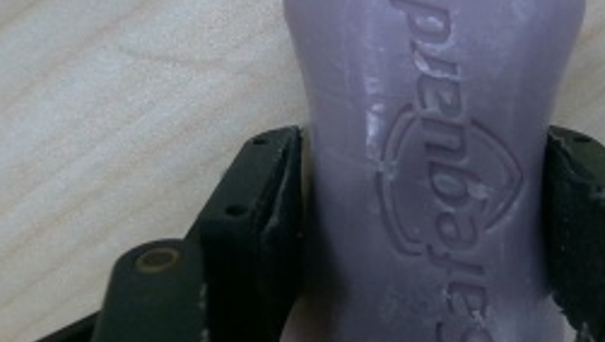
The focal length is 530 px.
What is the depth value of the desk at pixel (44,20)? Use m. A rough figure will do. about 0.11m
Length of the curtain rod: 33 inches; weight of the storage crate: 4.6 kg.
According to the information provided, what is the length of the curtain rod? 33 inches
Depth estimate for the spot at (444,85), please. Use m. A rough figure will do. about 0.07m
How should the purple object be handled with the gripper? It should be gripped gently but securely at its narrow middle, as it may be slippery.
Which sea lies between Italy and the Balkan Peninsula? The Adriatic Sea lies between Italy and the Balkan Peninsula.
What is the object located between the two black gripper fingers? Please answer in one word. Soap
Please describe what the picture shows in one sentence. A purple bar of soap embossed with the word "Safeguard" is positioned between the black fingers of a gripper above a light wood-grain surface.
